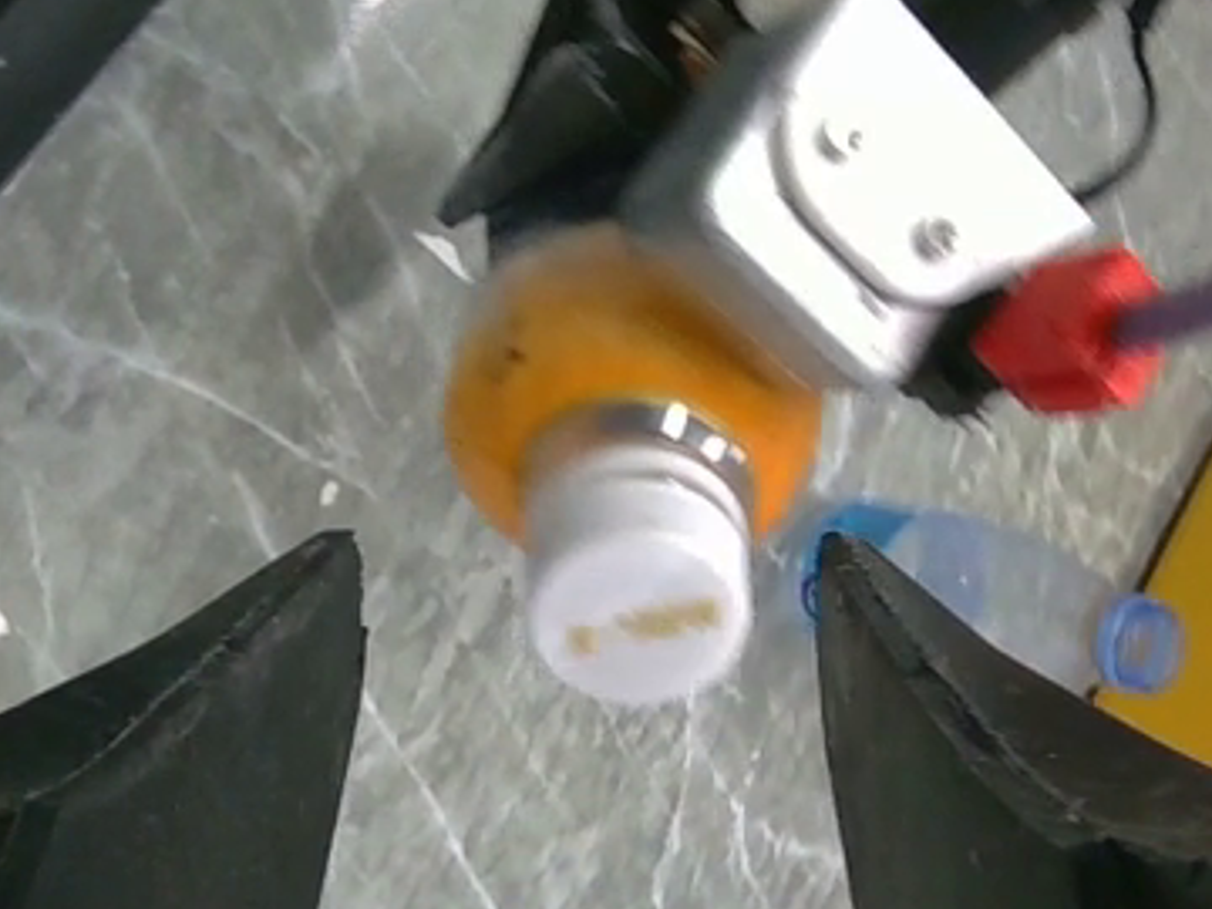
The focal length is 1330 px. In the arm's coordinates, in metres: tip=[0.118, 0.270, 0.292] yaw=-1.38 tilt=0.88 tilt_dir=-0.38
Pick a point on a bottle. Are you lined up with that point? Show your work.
Bottle: pixel (624, 435)
Spot straight below the gripper: (84, 324)
Error right in the picture ≈ 0.026 m
Error up in the picture ≈ 0.007 m (measured in the arm's xy plane; from this camera angle, the point appears below the landing spot)
Picture right, in the arm's axes = (cos(yaw), sin(yaw)) = (cos(-1.38), sin(-1.38)) = (0.190, -0.982)
Picture up, in the arm's axes = (-sin(yaw), cos(yaw)) = (0.982, 0.190)
Move = error right × picture right + error up × picture up = 0.026 × (0.190, -0.982) + 0.007 × (0.982, 0.190) = (0.012, -0.024) m
Target = tip + move = (0.118, 0.270) + (0.012, -0.024) = (0.130, 0.246) m
Length of the move = √(0.012² + (-0.024)²) = 0.027 m
Lined up (within 0.02 m)? 0.027 ≥ 0.02, so no
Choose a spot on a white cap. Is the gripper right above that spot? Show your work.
White cap: pixel (641, 611)
Spot straight below the gripper: (84, 324)
Error right in the picture ≈ 0.020 m
Error up in the picture ≈ -0.013 m
Picture right, in the arm's axes = (cos(yaw), sin(yaw)) = (cos(-1.38), sin(-1.38)) = (0.190, -0.982)
Picture up, in the arm's axes = (-sin(yaw), cos(yaw)) = (0.982, 0.190)
Move = error right × picture right + error up × picture up = 0.020 × (0.190, -0.982) + (-0.013) × (0.982, 0.190) = (-0.009, -0.022) m
Target = tip + move = (0.118, 0.270) + (-0.009, -0.022) = (0.109, 0.248) m
Length of the move = √((-0.009)² + (-0.022)²) = 0.024 m
Lined up (within 0.02 m)? 0.024 ≥ 0.02, so no
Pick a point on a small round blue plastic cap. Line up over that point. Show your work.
Small round blue plastic cap: pixel (1139, 631)
Spot straight below the gripper: (84, 324)
Error right in the picture ≈ 0.287 m
Error up in the picture ≈ -0.102 m
Picture right, in the arm's axes = (cos(yaw), sin(yaw)) = (cos(-1.38), sin(-1.38)) = (0.190, -0.982)
Picture up, in the arm's axes = (-sin(yaw), cos(yaw)) = (0.982, 0.190)
Move = error right × picture right + error up × picture up = 0.287 × (0.190, -0.982) + (-0.102) × (0.982, 0.190) = (-0.046, -0.301) m
Target = tip + move = (0.118, 0.270) + (-0.046, -0.301) = (0.072, -0.031) m
Length of the move = √((-0.046)² + (-0.301)²) = 0.304 m
Already lined up (within 0.02 m)? 0.304 ≥ 0.02, so no
